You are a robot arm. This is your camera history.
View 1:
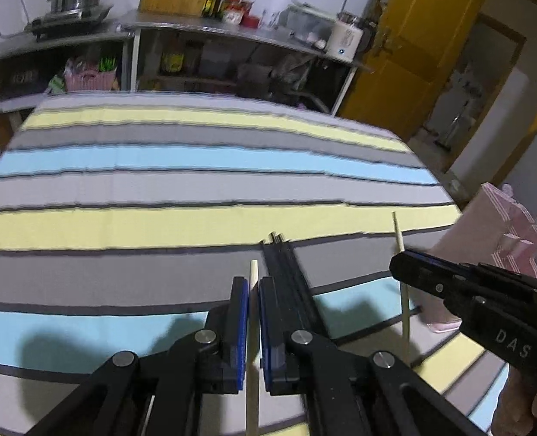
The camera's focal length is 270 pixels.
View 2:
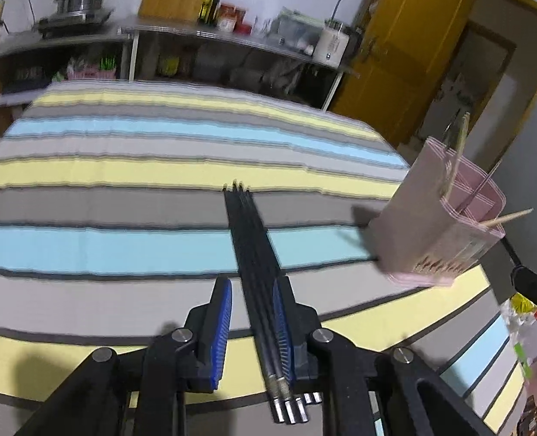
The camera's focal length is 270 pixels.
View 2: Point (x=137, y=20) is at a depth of 85.2 centimeters.
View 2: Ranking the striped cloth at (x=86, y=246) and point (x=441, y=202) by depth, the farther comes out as point (x=441, y=202).
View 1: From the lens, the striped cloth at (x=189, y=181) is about 26.8 centimeters away.
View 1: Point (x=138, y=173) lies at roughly 25.4 centimeters from the camera.
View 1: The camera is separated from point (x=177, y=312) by 18.0 centimeters.
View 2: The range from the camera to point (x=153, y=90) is 41.0 centimeters.
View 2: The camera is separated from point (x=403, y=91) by 151.1 centimeters.
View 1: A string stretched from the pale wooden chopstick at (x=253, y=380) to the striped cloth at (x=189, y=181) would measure 21.3 centimeters.
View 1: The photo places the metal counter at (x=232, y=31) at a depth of 86.3 centimeters.
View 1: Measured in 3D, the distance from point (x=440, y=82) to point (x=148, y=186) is 205.5 centimeters.
